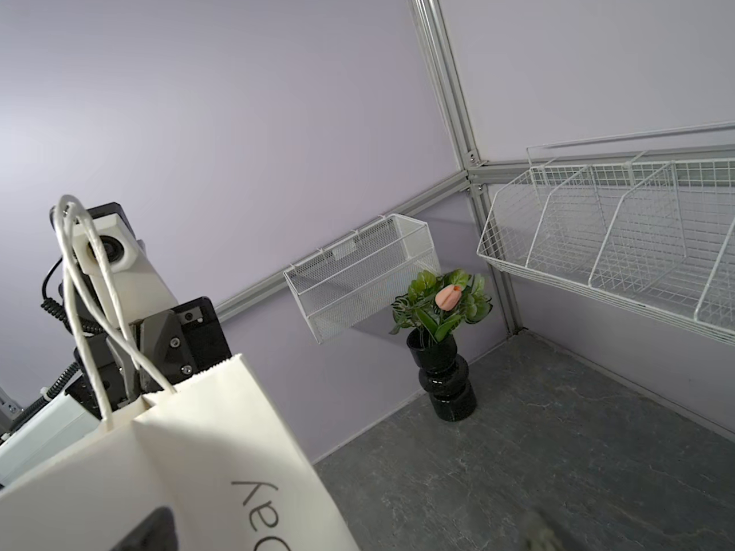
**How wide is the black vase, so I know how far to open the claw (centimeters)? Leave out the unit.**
10.1

